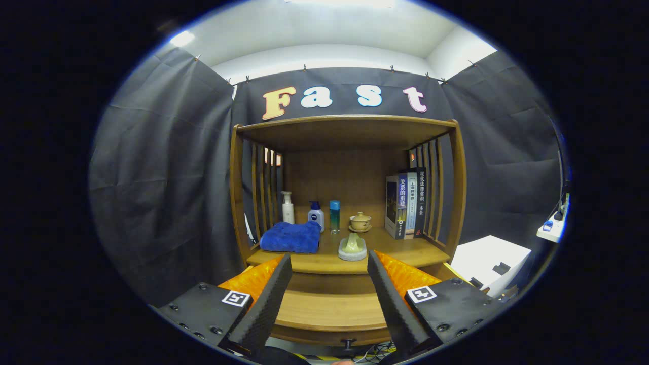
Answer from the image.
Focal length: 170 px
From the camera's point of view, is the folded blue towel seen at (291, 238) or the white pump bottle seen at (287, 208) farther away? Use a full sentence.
Comparing how far the white pump bottle seen at (287, 208) and the folded blue towel seen at (291, 238) are from the camera, the farther is the white pump bottle.
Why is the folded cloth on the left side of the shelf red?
The cloth is blue, not red.
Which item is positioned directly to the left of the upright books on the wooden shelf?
A lidded, gold-toned cup stands to the left of the books.
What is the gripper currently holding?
The gripper is not holding anything; its jaws are open and empty.
